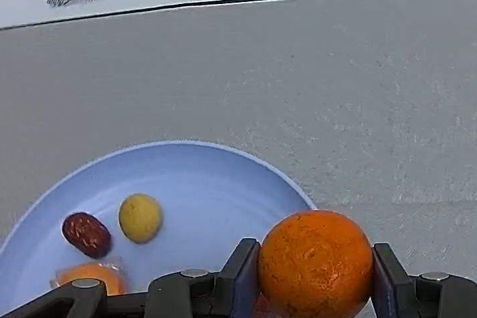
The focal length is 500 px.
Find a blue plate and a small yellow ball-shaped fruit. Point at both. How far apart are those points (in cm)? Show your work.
Blue plate: at (215, 193), depth ≈ 28.4 cm
Small yellow ball-shaped fruit: at (141, 214), depth ≈ 26.6 cm
Difference across the image ≈ 4.1 cm
Depth difference = 28.4 - 26.6 = 1.8 cm
Total distance = sqrt(difference across the image^2 + depth difference^2) = sqrt(4.1^2 + 1.8^2) = 4.5 cm
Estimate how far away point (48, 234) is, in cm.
27.0
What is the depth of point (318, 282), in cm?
13.0
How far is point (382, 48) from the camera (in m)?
0.37
